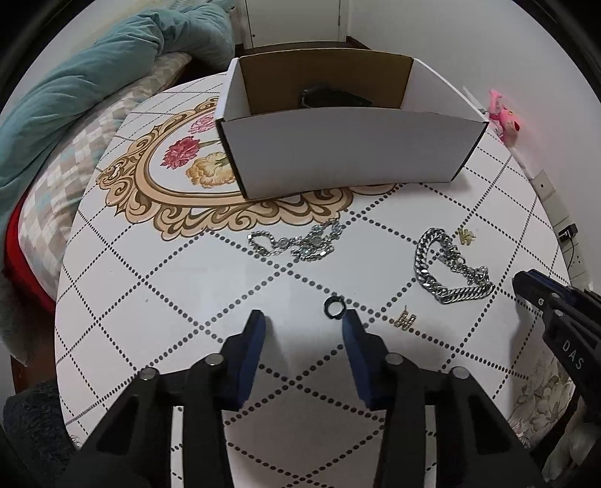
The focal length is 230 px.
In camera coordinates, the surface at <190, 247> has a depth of 15.0 centimetres.
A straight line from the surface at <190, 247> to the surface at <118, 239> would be 8.4 centimetres long.
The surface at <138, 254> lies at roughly 14.9 centimetres from the camera.
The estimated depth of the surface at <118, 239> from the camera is 15.5 centimetres.
